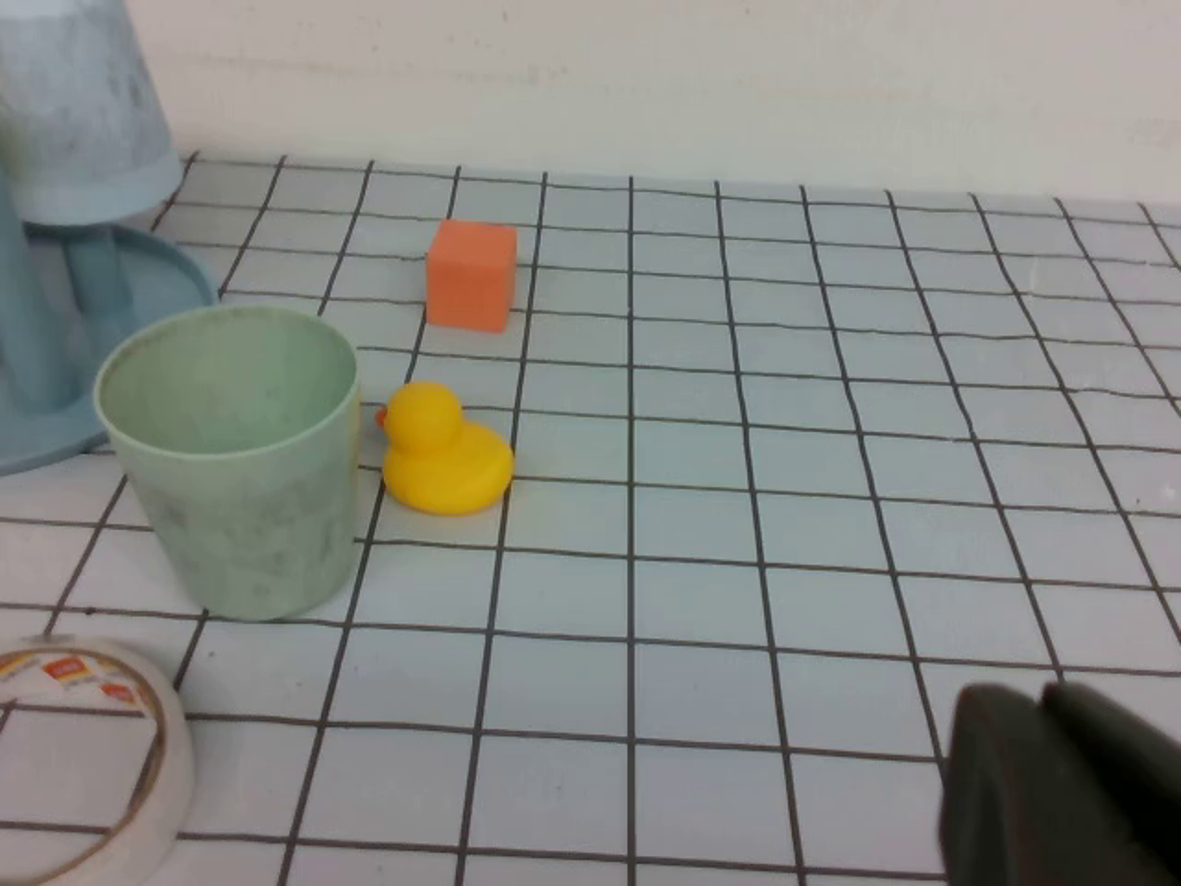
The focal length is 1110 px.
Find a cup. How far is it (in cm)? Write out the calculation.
Position in the image: (227, 407)
Edge pixels: (226, 307), (226, 615)
Apparent span = 615 - 307 = 308 px
True span ~ 10.2 cm
Distance from the camera = focal length * true span / apparent span = 1110 * 10.2 / 308 = 36.8 cm
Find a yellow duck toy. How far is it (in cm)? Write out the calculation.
Position in the image: (449, 466)
Edge pixels: (383, 408), (487, 505)
Apparent span = sqrt((487 - 383)**2 + (505 - 408)**2) = 142 px
True span ~ 5.2 cm
Distance from the camera = focal length * true span / apparent span = 1110 * 5.2 / 142 = 40.6 cm
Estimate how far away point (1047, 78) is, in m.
0.591
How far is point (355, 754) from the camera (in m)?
0.340
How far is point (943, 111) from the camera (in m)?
0.603
